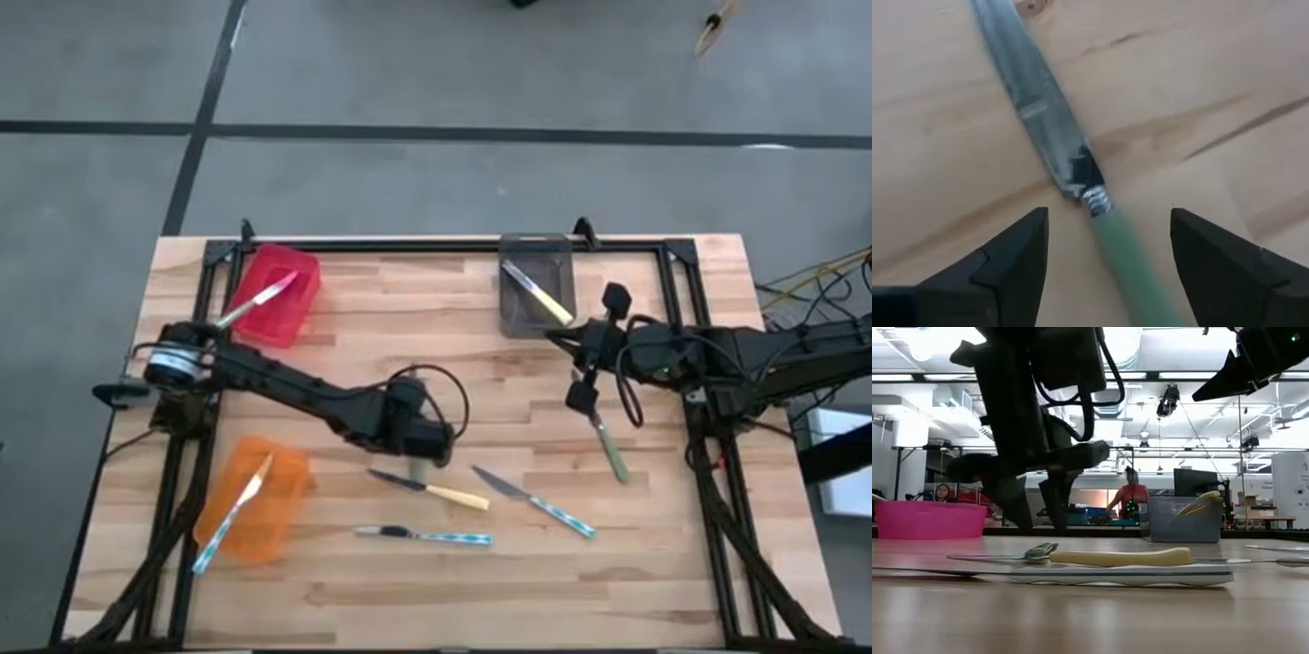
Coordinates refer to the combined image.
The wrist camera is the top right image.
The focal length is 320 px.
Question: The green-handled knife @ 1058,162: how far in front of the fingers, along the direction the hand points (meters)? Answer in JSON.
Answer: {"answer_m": 0.023}

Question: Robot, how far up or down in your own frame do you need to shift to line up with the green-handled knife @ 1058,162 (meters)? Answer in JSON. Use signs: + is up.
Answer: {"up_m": 0.013}

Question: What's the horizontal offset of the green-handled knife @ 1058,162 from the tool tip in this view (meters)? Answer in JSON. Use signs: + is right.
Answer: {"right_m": -0.019}

